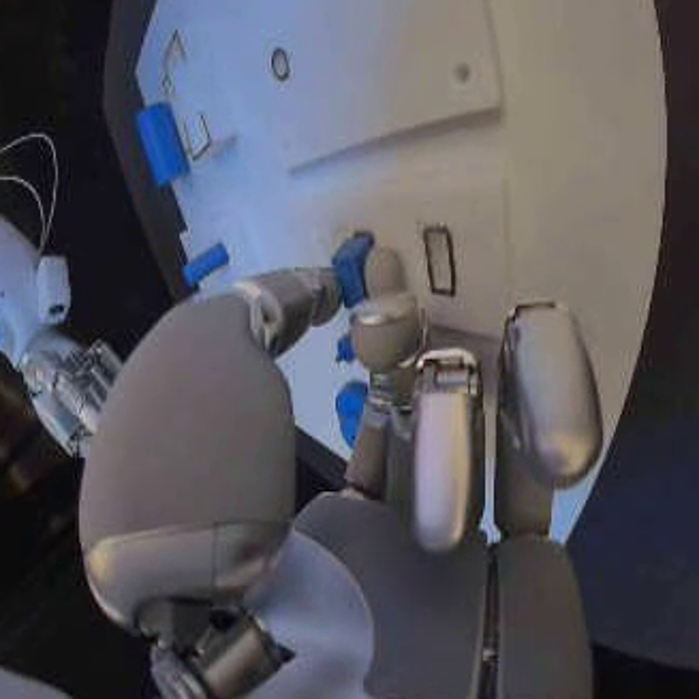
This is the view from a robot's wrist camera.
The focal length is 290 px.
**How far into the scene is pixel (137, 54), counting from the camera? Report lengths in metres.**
The camera is 0.199 m from pixel (137, 54).

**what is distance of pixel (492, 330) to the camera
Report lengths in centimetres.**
It's roughly 10.9 cm from the lens.

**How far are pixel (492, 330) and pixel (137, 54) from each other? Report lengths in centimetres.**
40.0 cm

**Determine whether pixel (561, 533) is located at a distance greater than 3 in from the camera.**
Yes

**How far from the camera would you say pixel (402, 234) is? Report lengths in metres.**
I'd say 0.117 m.

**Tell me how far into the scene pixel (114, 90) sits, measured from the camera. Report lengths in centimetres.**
Pixel (114, 90) sits about 28.9 cm away.

